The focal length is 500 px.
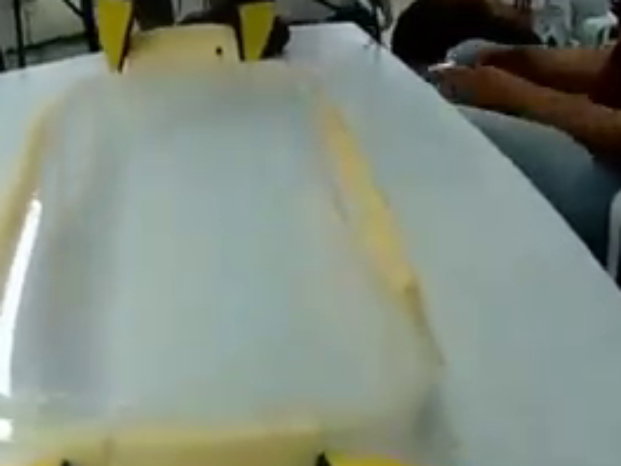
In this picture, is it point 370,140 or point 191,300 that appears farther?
point 370,140

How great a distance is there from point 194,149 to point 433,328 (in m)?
0.130

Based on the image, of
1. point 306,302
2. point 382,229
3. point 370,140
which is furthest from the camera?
point 370,140

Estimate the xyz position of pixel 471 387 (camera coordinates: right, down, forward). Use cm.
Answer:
(6.4, 5.7, 17.8)

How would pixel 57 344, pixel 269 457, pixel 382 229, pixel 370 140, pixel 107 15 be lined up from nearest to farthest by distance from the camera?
pixel 269 457 < pixel 57 344 < pixel 382 229 < pixel 107 15 < pixel 370 140

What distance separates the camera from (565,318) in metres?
0.205

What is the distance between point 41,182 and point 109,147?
0.038 m

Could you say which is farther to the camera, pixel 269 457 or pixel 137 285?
pixel 137 285

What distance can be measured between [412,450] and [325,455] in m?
0.067

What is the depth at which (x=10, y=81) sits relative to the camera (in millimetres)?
332

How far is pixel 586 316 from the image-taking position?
20.7 cm

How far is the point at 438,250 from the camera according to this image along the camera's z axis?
229mm

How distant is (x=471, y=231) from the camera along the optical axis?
9.48 inches

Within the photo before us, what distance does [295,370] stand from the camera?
14.1 centimetres

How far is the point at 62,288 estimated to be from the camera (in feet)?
0.495

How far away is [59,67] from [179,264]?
0.281 meters

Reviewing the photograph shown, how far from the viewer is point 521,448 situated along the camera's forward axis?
16.0 centimetres

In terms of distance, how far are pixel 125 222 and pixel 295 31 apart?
0.297 metres

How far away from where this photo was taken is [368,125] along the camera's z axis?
0.302 metres

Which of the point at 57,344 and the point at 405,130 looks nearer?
the point at 57,344

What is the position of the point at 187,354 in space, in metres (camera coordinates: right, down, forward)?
(-0.036, 0.036, 0.140)

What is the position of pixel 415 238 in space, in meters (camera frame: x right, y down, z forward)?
(0.050, 0.003, 0.233)

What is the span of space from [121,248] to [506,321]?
0.161 m
